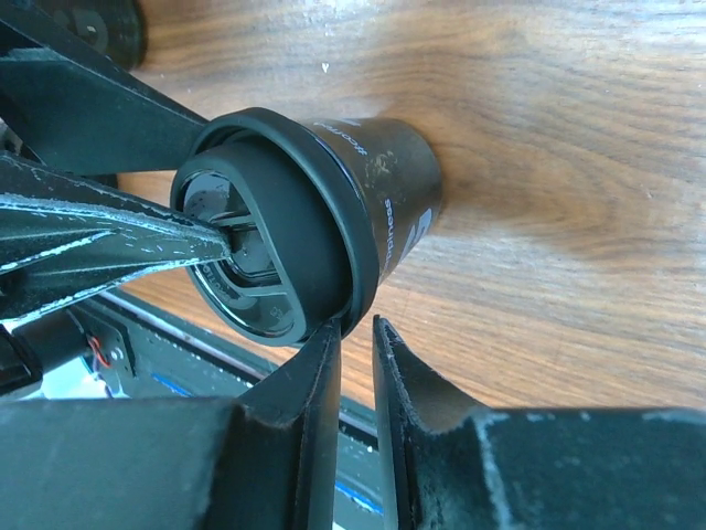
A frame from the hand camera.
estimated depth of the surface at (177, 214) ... 5 inches
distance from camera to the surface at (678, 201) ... 6 inches
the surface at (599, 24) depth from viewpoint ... 6 inches
